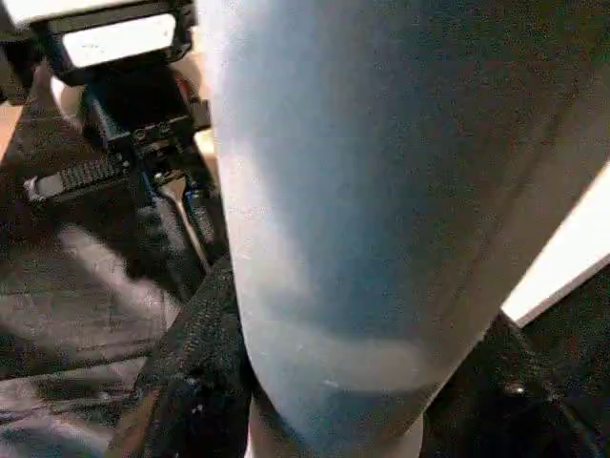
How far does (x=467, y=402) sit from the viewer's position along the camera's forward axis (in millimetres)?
78

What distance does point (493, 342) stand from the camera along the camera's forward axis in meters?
0.077

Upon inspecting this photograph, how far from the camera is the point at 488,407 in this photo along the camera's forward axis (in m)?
0.073

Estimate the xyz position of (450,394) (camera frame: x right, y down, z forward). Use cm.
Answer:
(3.2, 3.5, 8.2)

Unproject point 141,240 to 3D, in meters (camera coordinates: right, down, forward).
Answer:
(-0.085, 0.004, 0.195)

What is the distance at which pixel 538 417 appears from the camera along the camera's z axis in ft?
0.214

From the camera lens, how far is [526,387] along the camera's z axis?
2.69 inches

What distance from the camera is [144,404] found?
6.3 cm

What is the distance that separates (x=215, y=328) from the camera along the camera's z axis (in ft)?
0.252

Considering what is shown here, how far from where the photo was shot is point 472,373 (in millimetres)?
76

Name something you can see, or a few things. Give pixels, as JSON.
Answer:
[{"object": "tube", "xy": [380, 192]}]
